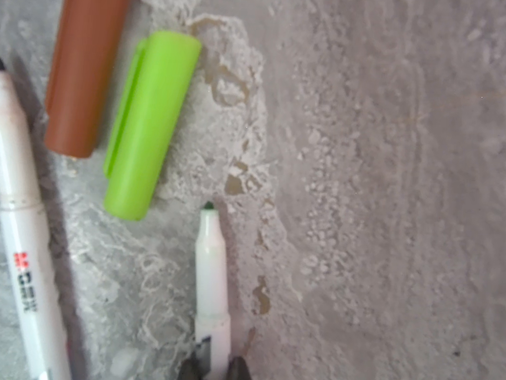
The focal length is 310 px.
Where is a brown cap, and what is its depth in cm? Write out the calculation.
Position in the image: (89, 52)
Opposite edges: (55, 43), (115, 55)
Span in pixels = √((115 - 55)² + (55 - 43)²) = 61 px
True span ≈ 1.3 cm
Distance from the camera = focal length × true span / span in pixels = 310 × 1.3 / 61 = 6.6 cm
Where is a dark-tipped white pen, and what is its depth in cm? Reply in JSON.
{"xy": [28, 265], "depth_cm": 7.7}
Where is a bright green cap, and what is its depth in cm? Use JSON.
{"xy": [150, 123], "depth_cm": 7.2}
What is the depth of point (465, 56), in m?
0.08
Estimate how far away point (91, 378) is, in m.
0.10
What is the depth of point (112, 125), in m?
0.08
